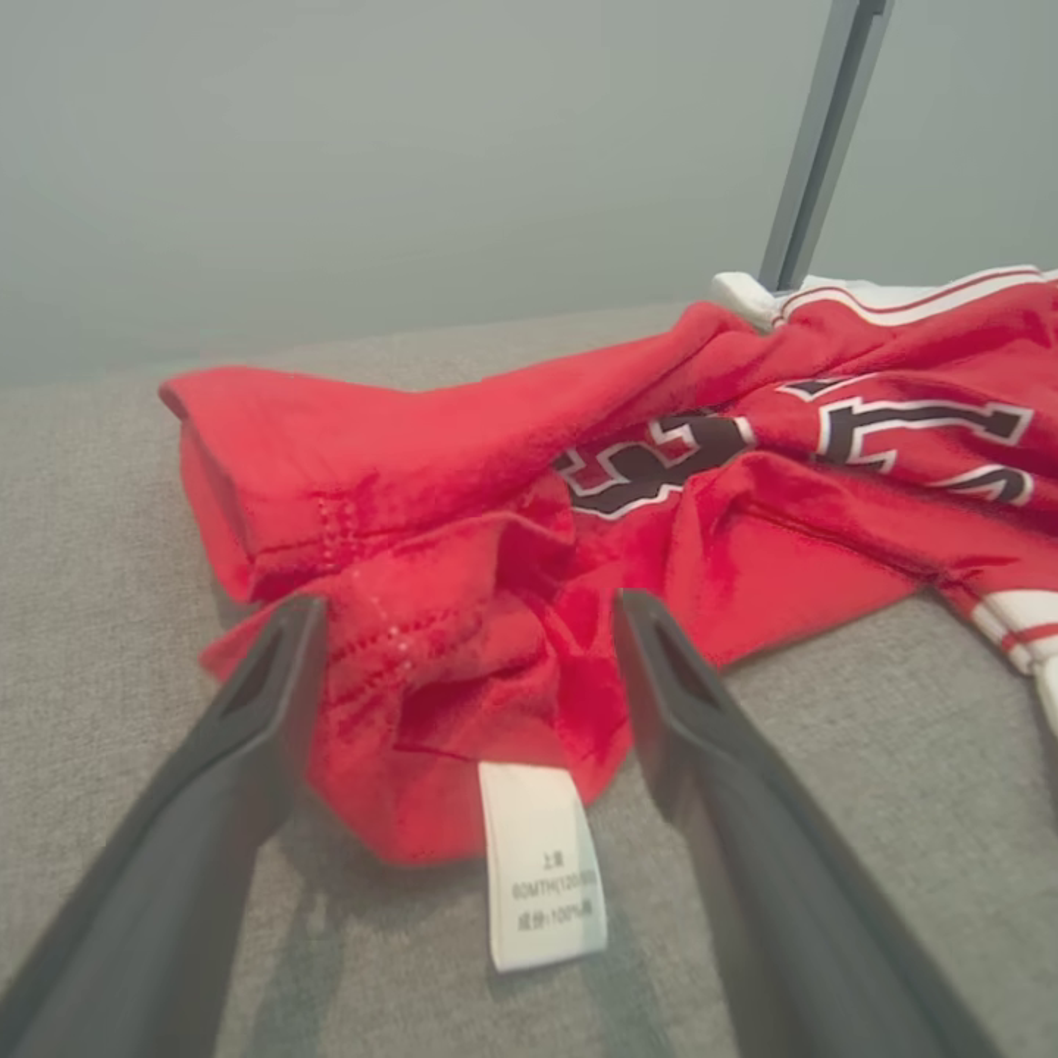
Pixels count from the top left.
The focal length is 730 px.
Give the true size of the small white rectangular care label at 541,867 along its longest axis.
31 mm
